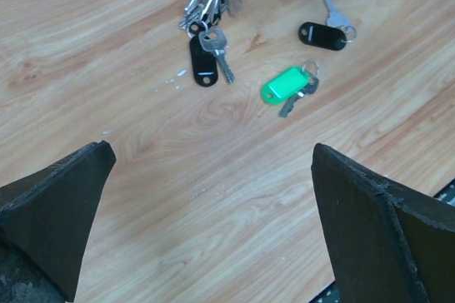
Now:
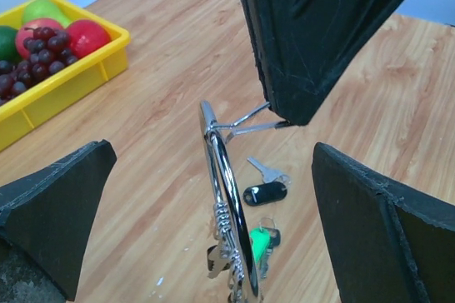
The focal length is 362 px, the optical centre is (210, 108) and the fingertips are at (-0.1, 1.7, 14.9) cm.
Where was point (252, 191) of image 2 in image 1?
[310, 27]
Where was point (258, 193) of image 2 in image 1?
[315, 33]
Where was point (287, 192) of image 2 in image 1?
[345, 46]
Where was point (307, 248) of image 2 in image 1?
[336, 110]
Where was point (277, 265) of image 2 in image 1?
[301, 111]
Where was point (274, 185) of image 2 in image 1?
[336, 32]
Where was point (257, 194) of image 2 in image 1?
[314, 33]
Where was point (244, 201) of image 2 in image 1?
[298, 34]
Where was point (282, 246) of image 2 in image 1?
[314, 96]
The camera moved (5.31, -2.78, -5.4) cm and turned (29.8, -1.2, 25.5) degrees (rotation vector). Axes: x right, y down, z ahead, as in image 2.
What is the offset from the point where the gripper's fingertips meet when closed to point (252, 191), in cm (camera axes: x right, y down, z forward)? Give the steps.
Match in image 1: (310, 27)
Lens distortion: small
With the camera's turn undone = (310, 27) rotated by (-29.8, 1.2, -25.5) degrees = (314, 176)
Parallax in x = 314 - 252 = 62 px
Pixels from centre = 314 - 210 = 104 px
Depth = (focal length * move right - pixels from centre * move ahead) / parallax = (362 * 5.31 - 104 * (-5.4)) / 62 = (1922.22 - (-561.6)) / 62 = 2483.82 / 62 = 40.1 cm
Right of the camera = (x - centre x) * depth / focal length = (252 - 210) * 40.1 / 362 = 4.7 cm
Down from the camera = (y - centre y) * depth / focal length = (191 - 108) * 40.1 / 362 = 9.2 cm
From the fingertips = (right, down, depth) - fingertips = (4.7, 9.2, 40.1) - (-0.1, 1.7, 14.9) = (4.8, 7.5, 25.2) cm
Between the fingers? no
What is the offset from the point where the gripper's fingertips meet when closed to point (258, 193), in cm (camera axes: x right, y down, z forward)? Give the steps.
Match in image 1: (315, 33)
Lens distortion: small
With the camera's turn undone = (315, 33) rotated by (-29.8, 1.2, -25.5) degrees = (322, 179)
Parallax in x = 322 - 258 = 64 px
Pixels from centre = 322 - 210 = 112 px
Depth = (focal length * move right - pixels from centre * move ahead) / parallax = (362 * 5.31 - 112 * (-5.4)) / 64 = (1922.22 - (-604.8)) / 64 = 2527.02 / 64 = 39.5 cm
Right of the camera = (x - centre x) * depth / focal length = (258 - 210) * 39.5 / 362 = 5.2 cm
Down from the camera = (y - centre y) * depth / focal length = (193 - 108) * 39.5 / 362 = 9.3 cm
From the fingertips = (right, down, depth) - fingertips = (5.2, 9.3, 39.5) - (-0.1, 1.7, 14.9) = (5.3, 7.6, 24.6) cm
Between the fingers? no
